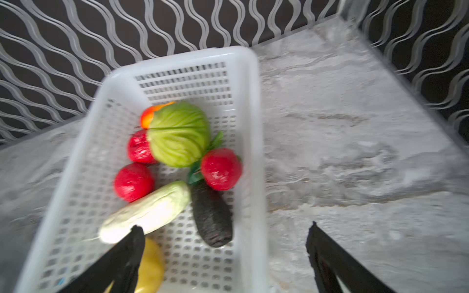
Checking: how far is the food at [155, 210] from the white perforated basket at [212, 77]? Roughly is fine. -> 21 cm
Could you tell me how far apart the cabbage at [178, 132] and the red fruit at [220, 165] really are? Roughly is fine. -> 7 cm
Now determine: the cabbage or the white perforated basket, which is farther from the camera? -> The white perforated basket
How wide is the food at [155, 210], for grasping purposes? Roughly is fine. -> 5 cm
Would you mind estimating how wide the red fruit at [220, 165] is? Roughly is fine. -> 5 cm
